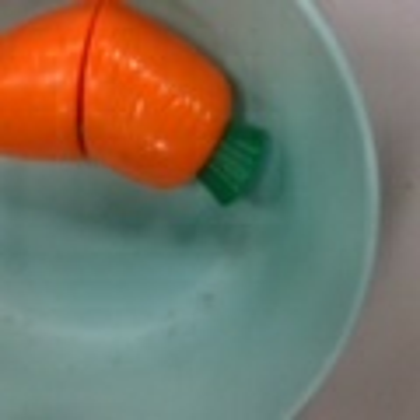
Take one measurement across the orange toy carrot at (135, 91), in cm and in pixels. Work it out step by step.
True size ≈ 3.2 cm
Opposite edges: (118, 171), (150, 24)
Apparent size = √((150 − 118)² + (171 − 24)²) = 150 px
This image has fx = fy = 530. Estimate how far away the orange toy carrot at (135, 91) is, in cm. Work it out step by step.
Depth = focal length × true size / apparent size = 530 × 3.2 / 150 = 11.3 cm
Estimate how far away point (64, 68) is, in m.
0.11
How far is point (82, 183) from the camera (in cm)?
14.8
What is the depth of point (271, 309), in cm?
13.3
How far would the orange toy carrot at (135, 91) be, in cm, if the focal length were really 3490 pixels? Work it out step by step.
Depth = focal length × true size / apparent size = 3490 × 3.2 / 150 = 74.5 cm
